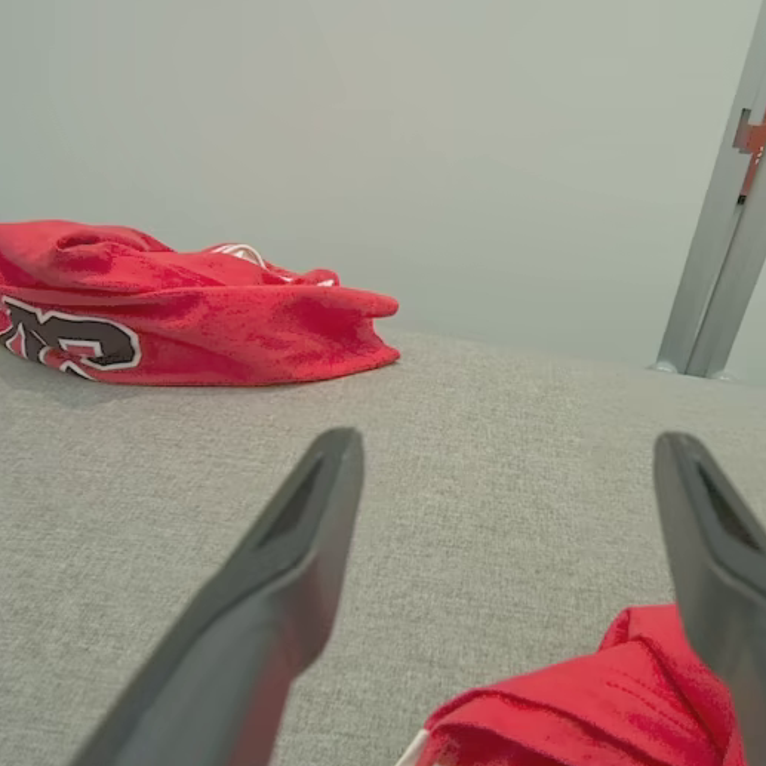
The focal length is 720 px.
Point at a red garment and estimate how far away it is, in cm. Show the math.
Pixel: (107, 307)
Edge pixels: (157, 385), (177, 254)
Apparent span = sqrt((177 - 157)**2 + (385 - 254)**2) = 133 px
Real span ~ 6.5 cm
Depth = focal length * real span / apparent span = 720 * 6.5 / 133 = 35.2 cm
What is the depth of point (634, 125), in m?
0.660
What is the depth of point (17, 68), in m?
0.669
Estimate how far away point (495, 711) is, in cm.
18.4
